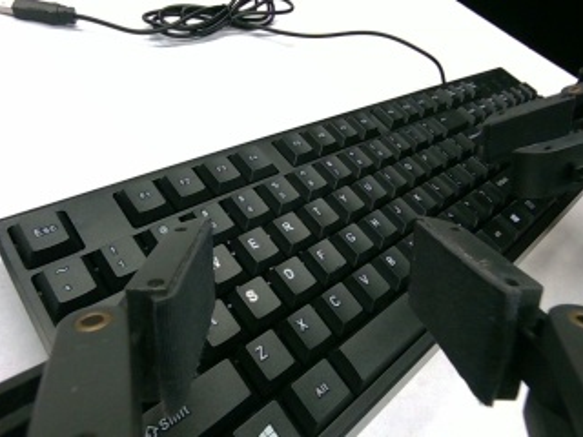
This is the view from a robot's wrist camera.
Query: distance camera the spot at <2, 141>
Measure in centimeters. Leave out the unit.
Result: 18.1
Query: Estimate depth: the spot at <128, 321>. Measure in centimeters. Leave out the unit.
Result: 6.6
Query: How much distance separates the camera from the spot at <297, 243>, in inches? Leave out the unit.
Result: 6.7
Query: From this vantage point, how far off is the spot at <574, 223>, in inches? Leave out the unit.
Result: 11.3
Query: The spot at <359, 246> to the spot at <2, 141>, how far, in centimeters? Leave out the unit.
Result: 17.3
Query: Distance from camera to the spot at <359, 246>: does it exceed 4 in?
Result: Yes.
